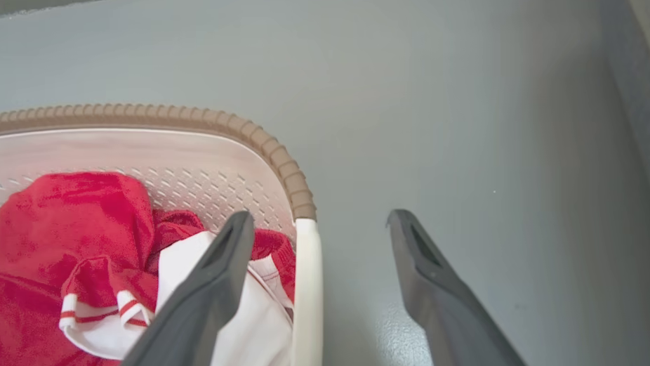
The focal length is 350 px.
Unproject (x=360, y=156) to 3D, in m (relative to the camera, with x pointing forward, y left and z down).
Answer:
(0.327, -0.034, -0.025)

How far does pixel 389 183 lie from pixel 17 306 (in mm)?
295

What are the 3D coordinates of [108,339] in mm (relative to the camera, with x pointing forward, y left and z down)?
(192, 128, 93)

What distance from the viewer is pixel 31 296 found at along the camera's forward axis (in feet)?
0.704

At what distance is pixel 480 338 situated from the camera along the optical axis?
0.216 ft

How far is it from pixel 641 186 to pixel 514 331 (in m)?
0.159

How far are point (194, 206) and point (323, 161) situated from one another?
0.132m

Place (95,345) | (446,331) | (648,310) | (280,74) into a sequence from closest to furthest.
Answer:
(446,331) → (95,345) → (648,310) → (280,74)

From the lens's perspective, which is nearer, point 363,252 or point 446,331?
point 446,331

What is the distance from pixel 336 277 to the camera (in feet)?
0.904

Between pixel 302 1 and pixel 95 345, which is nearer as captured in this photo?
pixel 95 345

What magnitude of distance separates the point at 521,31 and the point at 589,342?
298 millimetres

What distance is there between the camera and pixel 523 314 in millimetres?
249

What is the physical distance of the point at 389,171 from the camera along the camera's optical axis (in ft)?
1.035

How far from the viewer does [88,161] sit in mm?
213

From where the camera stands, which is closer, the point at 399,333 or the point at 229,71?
the point at 399,333

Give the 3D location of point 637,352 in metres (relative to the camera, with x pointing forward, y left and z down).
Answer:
(0.226, -0.209, 0.113)

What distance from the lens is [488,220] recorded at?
0.933 ft

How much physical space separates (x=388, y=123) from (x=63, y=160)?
0.267 meters

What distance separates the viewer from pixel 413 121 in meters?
0.336

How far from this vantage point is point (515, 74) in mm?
344

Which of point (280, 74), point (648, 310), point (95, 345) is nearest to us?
point (95, 345)

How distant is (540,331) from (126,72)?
474 mm
